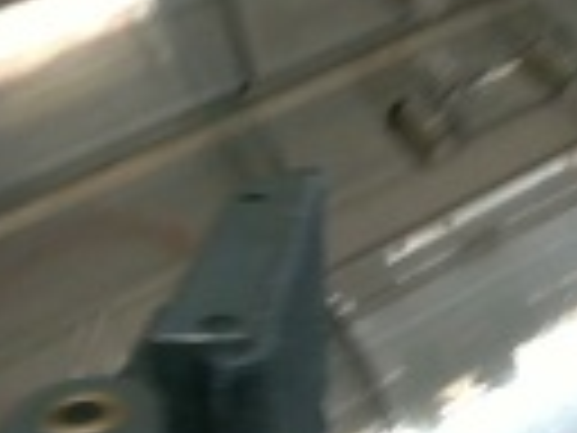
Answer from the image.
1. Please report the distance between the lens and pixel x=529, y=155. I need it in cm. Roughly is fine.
21 cm
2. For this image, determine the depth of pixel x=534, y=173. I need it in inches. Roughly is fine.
8 in
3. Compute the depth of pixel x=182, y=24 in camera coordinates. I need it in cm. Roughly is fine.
13 cm
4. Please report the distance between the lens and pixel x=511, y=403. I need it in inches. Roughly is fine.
7 in
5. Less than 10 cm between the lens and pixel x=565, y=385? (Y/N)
N
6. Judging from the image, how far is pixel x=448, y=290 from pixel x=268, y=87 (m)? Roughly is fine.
0.07 m
